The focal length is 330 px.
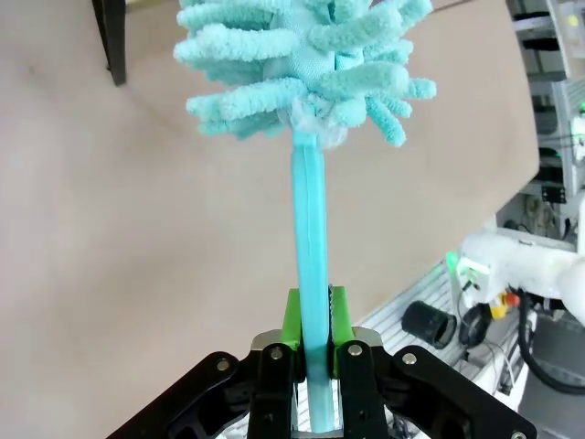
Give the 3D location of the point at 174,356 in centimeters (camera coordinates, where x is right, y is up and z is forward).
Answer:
(-13.4, -14.6, 33.2)

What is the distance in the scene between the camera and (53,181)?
250 millimetres

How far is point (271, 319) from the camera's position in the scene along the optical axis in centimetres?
38.0

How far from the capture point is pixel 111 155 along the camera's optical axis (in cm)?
27.3

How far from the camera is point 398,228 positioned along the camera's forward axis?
45.2 cm

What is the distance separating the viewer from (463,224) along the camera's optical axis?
0.528 meters

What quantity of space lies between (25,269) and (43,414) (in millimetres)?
186

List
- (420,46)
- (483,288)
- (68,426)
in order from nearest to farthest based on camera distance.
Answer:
(68,426)
(420,46)
(483,288)

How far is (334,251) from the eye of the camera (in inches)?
16.00

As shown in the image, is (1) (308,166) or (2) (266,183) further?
(2) (266,183)

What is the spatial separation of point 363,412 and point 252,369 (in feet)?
0.149

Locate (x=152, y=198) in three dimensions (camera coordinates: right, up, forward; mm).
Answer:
(-137, 25, 299)

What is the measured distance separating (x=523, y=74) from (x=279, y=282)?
72.5 centimetres

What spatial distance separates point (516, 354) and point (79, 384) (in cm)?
116.8

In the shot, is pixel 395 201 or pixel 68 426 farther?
pixel 395 201

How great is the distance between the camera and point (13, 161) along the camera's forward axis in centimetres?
22.6

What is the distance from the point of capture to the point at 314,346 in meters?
0.116
